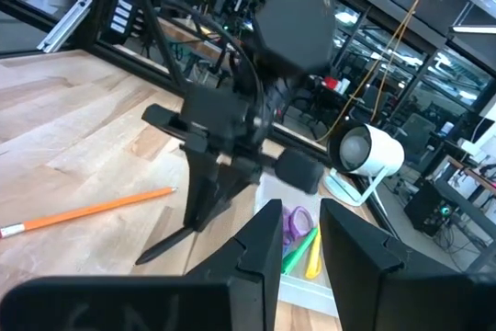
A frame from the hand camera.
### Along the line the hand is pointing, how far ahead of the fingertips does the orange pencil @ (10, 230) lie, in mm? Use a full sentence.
The orange pencil @ (10, 230) lies ahead of the gripper tips, along the gripper axis, by 106 mm.

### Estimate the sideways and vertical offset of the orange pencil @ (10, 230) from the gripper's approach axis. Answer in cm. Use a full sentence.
The gripper should go 22.7 cm to the left and 7.6 cm down.

